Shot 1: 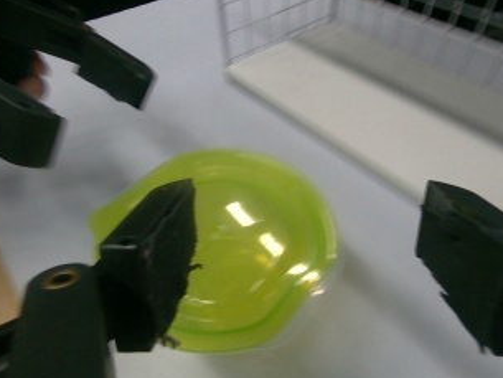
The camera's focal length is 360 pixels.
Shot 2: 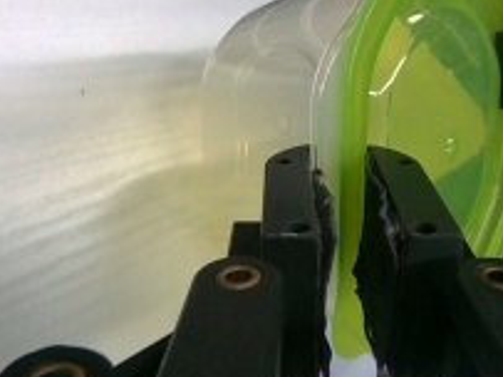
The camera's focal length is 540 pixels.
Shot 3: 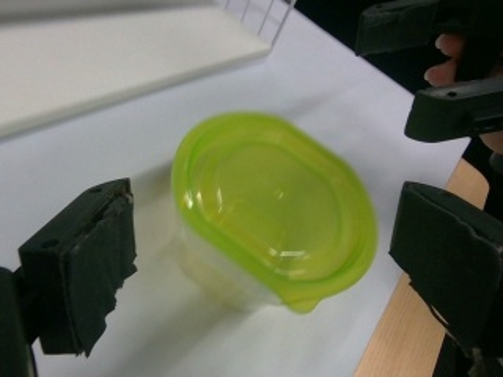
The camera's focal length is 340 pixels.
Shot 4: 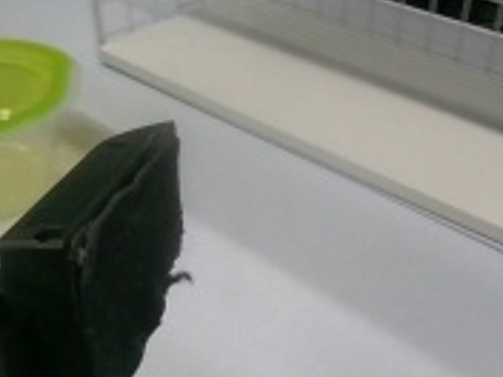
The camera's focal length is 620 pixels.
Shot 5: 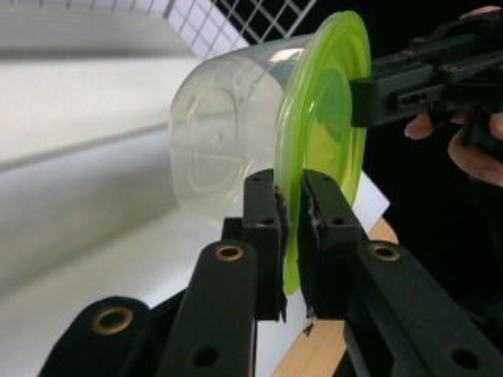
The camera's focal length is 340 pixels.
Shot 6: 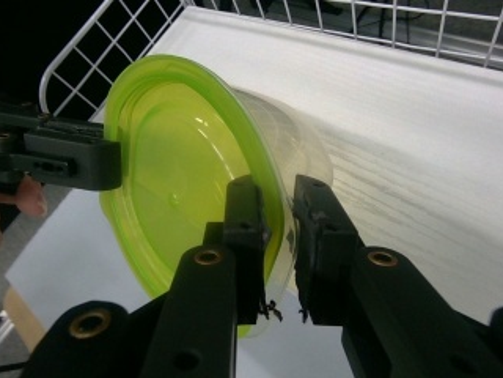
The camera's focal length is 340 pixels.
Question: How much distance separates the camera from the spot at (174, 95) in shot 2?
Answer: ~20.0 cm.

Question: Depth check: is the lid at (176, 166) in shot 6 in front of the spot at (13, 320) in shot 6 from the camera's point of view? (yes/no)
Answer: Yes.

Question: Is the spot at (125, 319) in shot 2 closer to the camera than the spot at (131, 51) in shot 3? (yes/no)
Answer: Yes.

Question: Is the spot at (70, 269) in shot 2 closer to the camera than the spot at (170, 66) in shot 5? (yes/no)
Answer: Yes.

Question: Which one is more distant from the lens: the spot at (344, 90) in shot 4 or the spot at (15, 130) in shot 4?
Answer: The spot at (344, 90) in shot 4.

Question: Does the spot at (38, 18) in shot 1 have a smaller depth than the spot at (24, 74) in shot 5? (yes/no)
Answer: Yes.

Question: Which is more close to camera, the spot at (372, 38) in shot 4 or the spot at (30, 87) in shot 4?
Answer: The spot at (30, 87) in shot 4.

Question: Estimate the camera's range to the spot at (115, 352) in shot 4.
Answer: ~8.0 cm.

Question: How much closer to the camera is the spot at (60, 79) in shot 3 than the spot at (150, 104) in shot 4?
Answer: 20.2 cm.

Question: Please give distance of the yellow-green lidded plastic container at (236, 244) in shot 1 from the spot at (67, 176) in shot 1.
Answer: ~17.4 cm.

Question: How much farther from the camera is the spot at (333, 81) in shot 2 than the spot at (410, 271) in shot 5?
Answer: 3.6 cm.

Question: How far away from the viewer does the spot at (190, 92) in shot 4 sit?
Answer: ~41.6 cm.

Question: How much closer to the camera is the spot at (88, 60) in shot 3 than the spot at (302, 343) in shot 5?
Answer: 5.2 cm.

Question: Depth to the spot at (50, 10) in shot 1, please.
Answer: ~19.1 cm.

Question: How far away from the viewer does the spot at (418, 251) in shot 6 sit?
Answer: ~16.7 cm.

